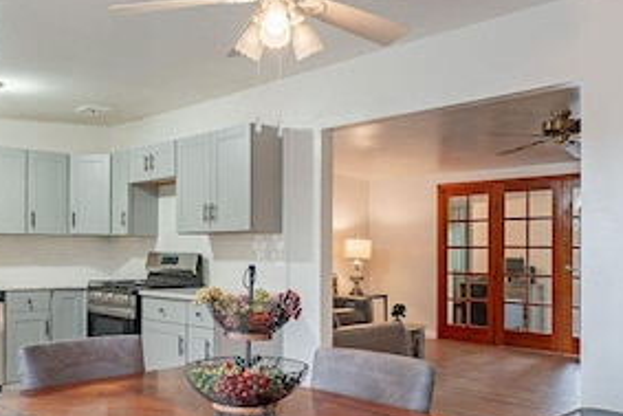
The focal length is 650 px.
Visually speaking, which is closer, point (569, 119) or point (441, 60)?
point (441, 60)

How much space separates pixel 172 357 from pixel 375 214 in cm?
541

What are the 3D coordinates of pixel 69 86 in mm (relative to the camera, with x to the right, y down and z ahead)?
(-1783, -879, 4761)

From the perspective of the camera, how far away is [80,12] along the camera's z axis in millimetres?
3268

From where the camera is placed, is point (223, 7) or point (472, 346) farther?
point (472, 346)

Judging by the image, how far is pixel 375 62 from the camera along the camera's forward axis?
4.02m

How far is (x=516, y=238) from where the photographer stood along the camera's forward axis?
8.19 metres

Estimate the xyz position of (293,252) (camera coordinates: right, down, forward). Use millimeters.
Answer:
(-129, 315, 4519)

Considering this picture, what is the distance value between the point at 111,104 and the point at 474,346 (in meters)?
5.41

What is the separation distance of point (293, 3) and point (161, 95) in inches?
122

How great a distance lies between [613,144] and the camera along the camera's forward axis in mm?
3064

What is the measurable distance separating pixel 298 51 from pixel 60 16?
158 centimetres

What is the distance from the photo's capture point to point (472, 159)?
7.92 metres

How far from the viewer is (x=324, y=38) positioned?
3735mm

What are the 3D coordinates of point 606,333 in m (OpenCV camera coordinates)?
(1.36, 0.59, 3.04)

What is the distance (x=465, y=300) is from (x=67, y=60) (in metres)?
6.25

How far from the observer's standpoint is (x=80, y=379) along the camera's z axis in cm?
229

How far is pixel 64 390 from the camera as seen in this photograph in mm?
2083

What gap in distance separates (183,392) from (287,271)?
2.48 meters

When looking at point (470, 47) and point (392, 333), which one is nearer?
point (470, 47)

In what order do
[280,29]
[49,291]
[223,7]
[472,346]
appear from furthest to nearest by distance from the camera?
[472,346], [49,291], [223,7], [280,29]

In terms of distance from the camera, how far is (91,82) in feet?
15.2

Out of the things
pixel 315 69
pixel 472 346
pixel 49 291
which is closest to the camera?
pixel 315 69
